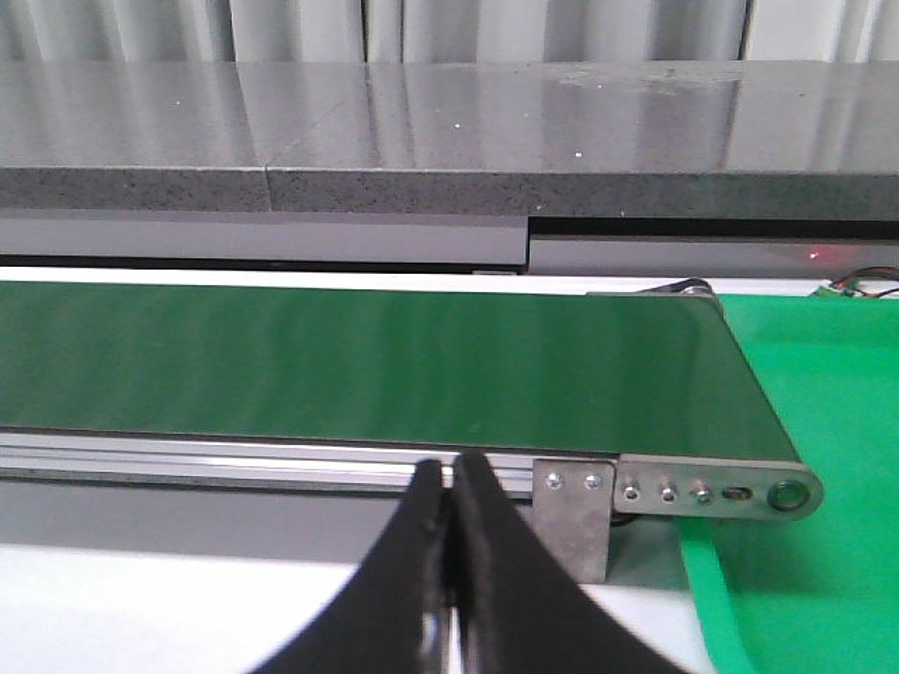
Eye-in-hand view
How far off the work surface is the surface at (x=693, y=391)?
~3 inches
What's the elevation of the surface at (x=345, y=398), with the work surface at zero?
~3 inches
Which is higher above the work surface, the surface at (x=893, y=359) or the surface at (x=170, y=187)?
the surface at (x=170, y=187)
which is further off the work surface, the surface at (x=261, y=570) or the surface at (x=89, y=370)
the surface at (x=89, y=370)
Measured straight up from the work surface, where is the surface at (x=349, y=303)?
~3 inches
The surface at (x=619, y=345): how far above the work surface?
~3 inches
